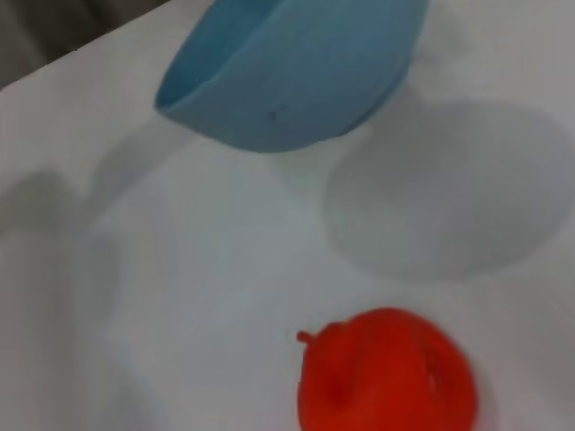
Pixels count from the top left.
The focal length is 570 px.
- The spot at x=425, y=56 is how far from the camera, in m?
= 0.445
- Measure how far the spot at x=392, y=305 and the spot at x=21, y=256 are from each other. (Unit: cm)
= 29.3
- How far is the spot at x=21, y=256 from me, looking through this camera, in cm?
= 44.3
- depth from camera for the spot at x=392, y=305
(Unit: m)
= 0.312
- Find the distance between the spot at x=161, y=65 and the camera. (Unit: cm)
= 56.4
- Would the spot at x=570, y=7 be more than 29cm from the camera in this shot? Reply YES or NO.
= YES
